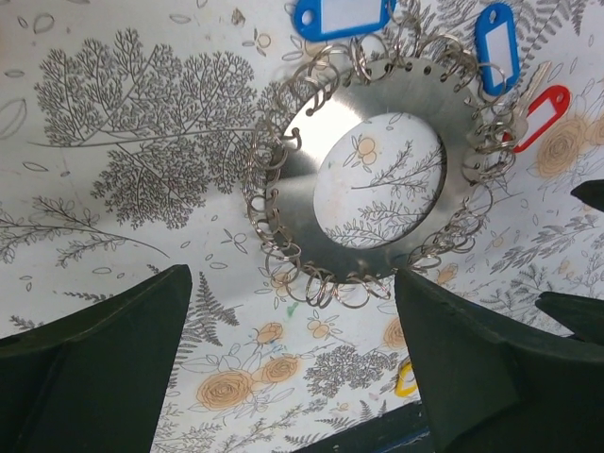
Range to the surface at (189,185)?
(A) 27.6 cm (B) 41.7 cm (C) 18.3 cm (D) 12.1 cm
(C)
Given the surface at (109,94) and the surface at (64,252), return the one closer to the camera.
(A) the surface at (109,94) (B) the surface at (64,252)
(A)
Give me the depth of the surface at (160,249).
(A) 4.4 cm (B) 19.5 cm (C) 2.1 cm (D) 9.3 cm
(B)
